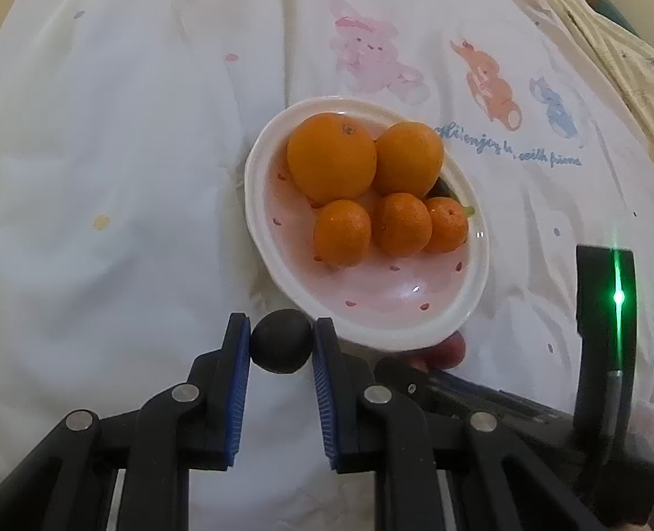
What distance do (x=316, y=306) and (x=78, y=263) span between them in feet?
0.447

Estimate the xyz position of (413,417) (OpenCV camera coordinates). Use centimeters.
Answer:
(2.1, 3.5, 7.5)

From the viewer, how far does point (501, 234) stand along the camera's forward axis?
29.9 centimetres

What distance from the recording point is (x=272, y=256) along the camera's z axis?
197 millimetres

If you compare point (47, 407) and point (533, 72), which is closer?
point (47, 407)

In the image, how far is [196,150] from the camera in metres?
0.209

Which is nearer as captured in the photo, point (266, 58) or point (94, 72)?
point (94, 72)

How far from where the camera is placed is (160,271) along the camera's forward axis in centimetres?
18.1

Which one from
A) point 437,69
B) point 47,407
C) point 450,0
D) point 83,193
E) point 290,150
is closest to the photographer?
point 47,407

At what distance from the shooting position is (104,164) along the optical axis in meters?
0.176

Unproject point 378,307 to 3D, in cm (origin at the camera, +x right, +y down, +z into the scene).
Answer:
(3.5, 2.9, 23.7)

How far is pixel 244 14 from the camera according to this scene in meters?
0.263

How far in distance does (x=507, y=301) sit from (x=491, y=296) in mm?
22

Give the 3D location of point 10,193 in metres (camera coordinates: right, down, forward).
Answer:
(-0.186, -0.039, 0.142)

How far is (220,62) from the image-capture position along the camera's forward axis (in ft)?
0.774

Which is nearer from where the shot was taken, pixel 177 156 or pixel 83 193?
pixel 83 193

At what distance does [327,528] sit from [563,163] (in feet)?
1.532

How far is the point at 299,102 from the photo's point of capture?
24.0 centimetres

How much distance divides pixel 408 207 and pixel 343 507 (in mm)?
197

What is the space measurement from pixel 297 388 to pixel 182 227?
11.7 centimetres

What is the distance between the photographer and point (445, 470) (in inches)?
2.79

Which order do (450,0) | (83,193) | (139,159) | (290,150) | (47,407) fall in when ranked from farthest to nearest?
(450,0), (290,150), (139,159), (83,193), (47,407)

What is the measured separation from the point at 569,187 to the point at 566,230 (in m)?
0.067
